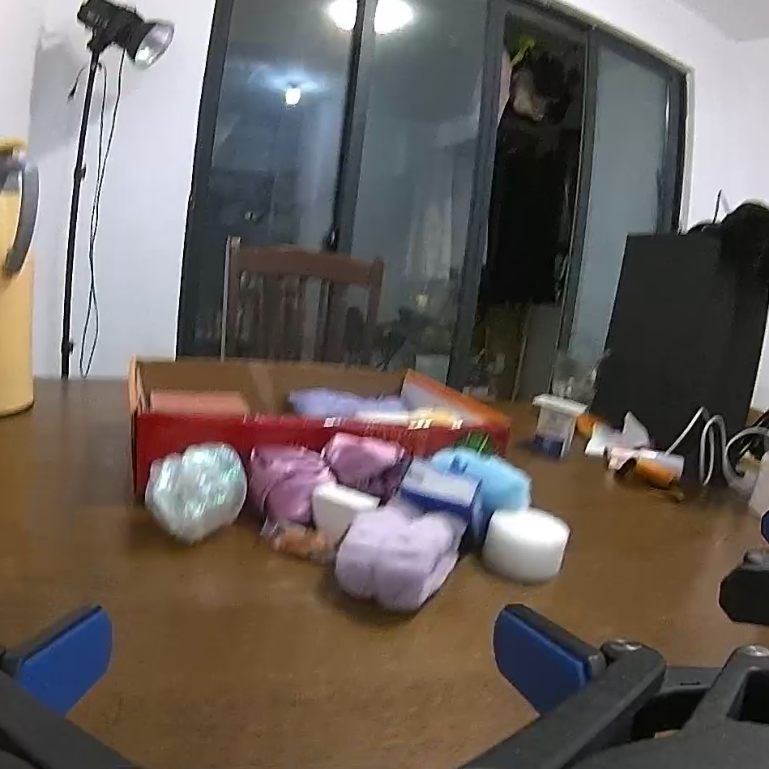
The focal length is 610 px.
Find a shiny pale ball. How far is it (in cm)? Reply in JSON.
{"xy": [196, 489], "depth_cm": 38.3}
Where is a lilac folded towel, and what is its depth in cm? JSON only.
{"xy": [393, 557], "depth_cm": 33.5}
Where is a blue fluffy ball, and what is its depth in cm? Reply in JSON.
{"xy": [494, 476], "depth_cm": 42.9}
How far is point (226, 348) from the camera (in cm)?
150.4
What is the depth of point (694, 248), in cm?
65.5
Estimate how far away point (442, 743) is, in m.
0.242
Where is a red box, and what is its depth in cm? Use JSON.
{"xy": [308, 433], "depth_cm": 46.8}
